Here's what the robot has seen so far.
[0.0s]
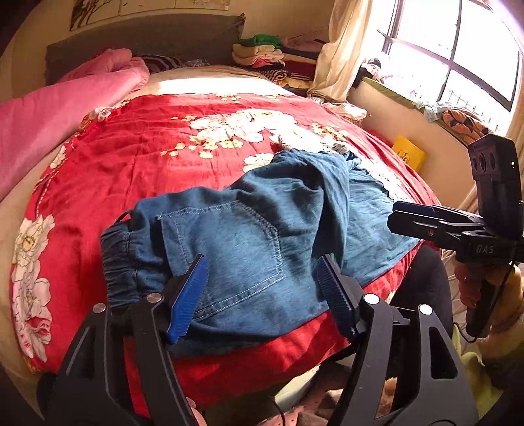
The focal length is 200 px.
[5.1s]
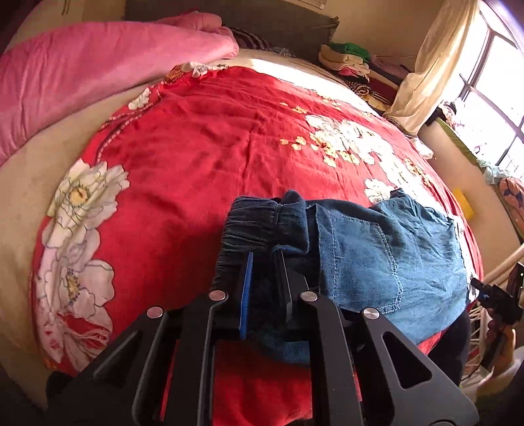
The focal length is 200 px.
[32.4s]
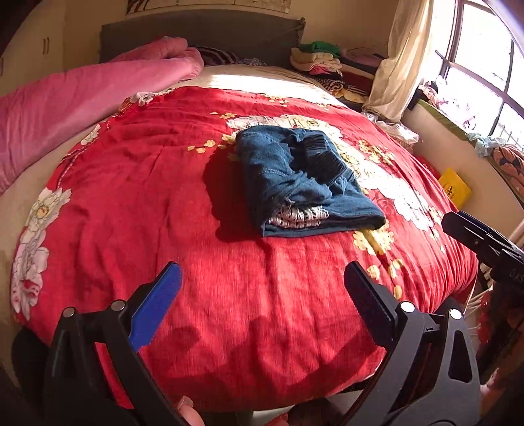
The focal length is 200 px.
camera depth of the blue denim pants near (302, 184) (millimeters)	192
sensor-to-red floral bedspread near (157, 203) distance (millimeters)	221
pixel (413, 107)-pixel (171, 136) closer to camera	pixel (171, 136)
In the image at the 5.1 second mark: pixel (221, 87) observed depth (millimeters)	376
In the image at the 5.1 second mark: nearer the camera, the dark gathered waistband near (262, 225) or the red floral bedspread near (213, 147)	dark gathered waistband
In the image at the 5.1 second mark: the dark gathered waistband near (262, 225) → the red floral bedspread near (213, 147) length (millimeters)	153
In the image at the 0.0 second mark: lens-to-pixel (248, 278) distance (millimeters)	170
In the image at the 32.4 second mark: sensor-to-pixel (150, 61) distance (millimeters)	544
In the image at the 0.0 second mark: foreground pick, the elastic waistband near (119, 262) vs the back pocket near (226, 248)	elastic waistband
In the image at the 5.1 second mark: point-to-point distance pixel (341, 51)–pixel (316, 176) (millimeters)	1839
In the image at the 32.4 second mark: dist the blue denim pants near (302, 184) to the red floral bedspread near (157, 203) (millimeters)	168
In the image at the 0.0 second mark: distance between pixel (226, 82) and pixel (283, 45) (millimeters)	1166
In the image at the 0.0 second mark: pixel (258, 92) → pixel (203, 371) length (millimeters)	854
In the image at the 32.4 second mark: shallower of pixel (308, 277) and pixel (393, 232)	pixel (308, 277)
